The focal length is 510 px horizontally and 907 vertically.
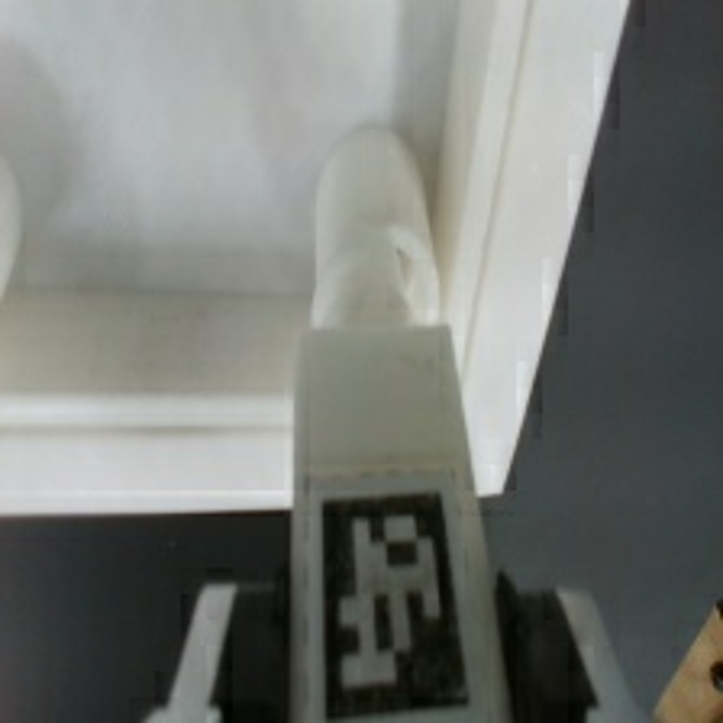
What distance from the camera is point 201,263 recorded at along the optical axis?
0.159 metres

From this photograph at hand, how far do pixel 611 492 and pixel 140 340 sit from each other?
19.2 cm

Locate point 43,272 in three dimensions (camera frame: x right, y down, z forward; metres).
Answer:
(-0.099, -0.014, 0.156)

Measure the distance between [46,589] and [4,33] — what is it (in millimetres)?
147

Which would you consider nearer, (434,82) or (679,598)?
(434,82)

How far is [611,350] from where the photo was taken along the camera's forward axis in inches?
7.46

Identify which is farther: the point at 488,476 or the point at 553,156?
the point at 488,476

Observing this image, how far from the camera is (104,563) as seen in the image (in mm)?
217

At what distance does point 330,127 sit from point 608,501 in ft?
0.527

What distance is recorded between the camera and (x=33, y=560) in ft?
0.697

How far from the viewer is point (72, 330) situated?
5.99 inches

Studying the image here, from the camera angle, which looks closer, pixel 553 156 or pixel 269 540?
pixel 553 156

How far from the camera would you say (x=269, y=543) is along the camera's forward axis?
0.724 feet

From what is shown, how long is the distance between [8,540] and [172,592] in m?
0.065

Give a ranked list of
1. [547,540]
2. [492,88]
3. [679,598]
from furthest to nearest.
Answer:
[679,598] > [547,540] > [492,88]

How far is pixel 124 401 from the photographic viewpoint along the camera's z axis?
0.144 m

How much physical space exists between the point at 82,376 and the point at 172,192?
0.127ft

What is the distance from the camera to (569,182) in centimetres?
12.5

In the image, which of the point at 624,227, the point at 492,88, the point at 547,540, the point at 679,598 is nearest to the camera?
the point at 492,88

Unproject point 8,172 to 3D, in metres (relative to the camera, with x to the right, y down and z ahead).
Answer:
(-0.099, -0.028, 0.140)

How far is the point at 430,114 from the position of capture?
14.5cm

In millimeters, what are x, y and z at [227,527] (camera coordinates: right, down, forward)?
(-58, 41, 214)

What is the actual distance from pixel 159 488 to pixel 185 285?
36mm
